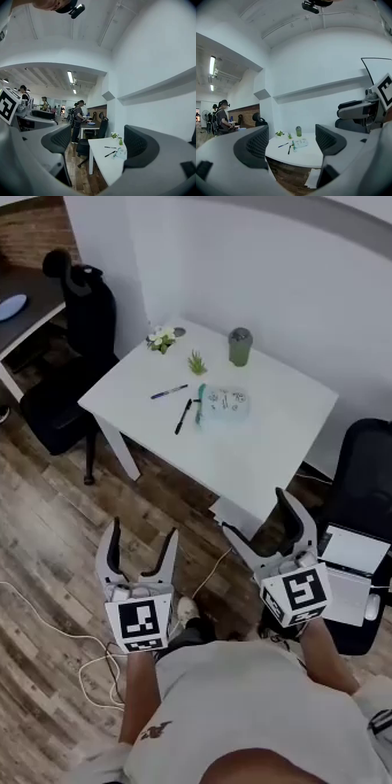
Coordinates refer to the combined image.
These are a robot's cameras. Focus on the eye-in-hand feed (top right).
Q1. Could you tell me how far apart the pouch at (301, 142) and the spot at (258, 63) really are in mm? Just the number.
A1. 1542

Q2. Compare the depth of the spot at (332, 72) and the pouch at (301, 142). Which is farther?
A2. spot at (332, 72)

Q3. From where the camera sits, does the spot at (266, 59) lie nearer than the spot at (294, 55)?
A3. Nope.

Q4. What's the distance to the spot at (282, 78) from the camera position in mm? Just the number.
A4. 1080

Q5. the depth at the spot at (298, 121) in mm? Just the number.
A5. 1025

